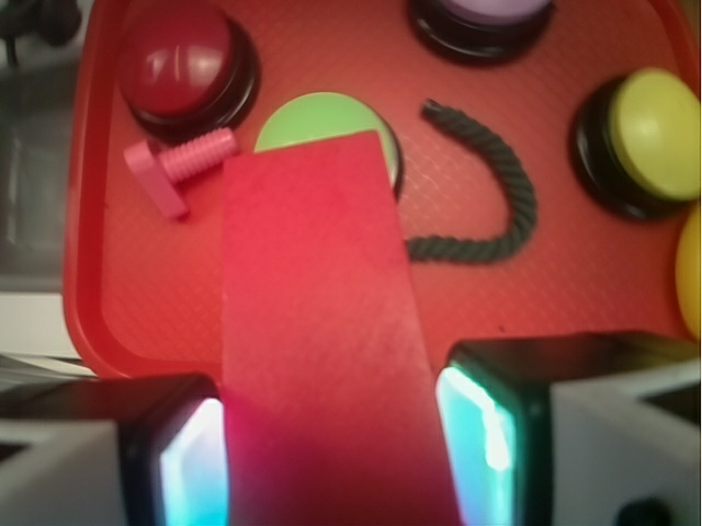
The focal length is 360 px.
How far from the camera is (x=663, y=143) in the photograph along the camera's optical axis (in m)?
0.162

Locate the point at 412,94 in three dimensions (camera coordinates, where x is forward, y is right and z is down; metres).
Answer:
(0.207, 0.046, -0.101)

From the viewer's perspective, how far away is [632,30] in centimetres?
19.7

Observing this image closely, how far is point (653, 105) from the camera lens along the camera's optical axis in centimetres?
16.3

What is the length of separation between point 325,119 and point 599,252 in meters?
0.167

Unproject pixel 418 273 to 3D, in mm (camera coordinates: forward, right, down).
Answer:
(203, 48, 3)

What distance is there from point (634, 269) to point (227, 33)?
0.849ft

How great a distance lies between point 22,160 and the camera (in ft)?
0.799

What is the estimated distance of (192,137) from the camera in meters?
0.206

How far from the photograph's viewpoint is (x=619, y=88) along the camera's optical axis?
0.171 metres

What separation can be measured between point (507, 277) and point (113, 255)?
0.236 metres

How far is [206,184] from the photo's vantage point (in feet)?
0.711

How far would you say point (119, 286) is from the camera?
0.724ft

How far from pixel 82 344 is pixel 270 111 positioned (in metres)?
0.179

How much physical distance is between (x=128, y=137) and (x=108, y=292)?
9.9cm

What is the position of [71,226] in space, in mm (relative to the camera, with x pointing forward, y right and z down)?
(209, -158, -25)

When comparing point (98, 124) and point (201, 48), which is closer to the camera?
point (201, 48)

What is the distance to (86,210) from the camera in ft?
0.698

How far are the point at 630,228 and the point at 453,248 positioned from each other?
104 millimetres

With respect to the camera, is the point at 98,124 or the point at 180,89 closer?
the point at 180,89
